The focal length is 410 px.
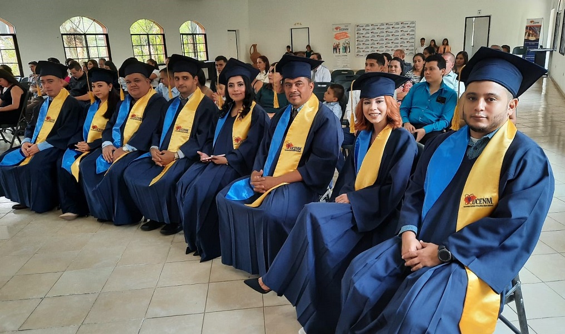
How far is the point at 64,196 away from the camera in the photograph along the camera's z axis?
3.91 m

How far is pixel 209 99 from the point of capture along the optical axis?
11.6ft

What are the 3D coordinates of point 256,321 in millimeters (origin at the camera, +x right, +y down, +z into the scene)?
(-143, 865, 2268)

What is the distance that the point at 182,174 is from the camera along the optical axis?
3.36m

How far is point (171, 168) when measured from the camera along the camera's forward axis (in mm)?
3363

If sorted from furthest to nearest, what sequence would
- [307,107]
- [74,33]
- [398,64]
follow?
[74,33], [398,64], [307,107]

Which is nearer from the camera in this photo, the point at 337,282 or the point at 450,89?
the point at 337,282

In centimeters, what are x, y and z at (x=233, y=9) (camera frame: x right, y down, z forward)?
(-193, -624, 1602)

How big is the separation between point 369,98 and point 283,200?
2.68 ft

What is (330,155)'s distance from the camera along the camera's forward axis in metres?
2.62

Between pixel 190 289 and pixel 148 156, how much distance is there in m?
1.46

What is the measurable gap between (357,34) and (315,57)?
860cm

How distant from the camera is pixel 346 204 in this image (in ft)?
7.02

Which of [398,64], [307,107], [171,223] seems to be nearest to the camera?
[307,107]

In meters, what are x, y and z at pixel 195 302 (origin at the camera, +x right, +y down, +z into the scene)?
(-0.53, 0.83, 2.47)

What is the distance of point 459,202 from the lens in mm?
1667

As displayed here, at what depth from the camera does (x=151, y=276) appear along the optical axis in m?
2.81

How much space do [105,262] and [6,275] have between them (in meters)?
0.68

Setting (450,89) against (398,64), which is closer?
(450,89)

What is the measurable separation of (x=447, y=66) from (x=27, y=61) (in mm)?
10668

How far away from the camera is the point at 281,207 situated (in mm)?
2512

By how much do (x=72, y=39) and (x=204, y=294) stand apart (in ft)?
38.3
